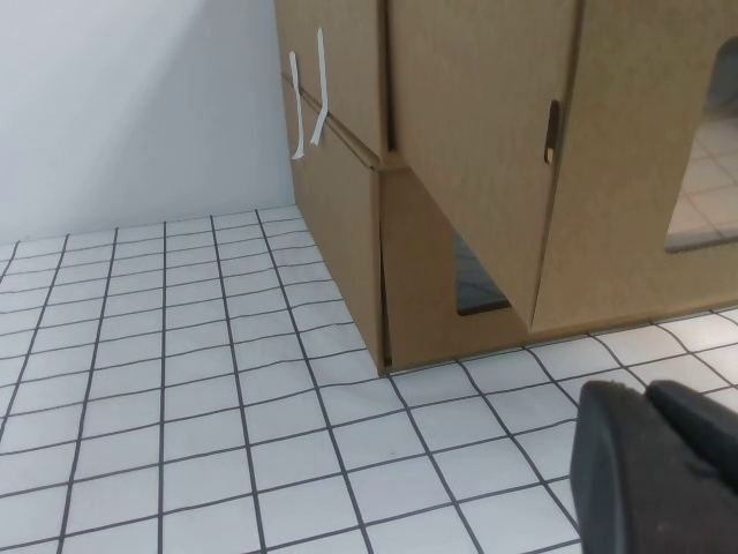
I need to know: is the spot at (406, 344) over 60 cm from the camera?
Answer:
nope
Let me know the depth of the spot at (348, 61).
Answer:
42.4 cm
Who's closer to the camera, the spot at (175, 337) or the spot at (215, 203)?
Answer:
the spot at (175, 337)
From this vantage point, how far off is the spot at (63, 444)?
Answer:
40.8 cm
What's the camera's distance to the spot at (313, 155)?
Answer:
57.5 cm
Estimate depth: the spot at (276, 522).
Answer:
34.5 cm
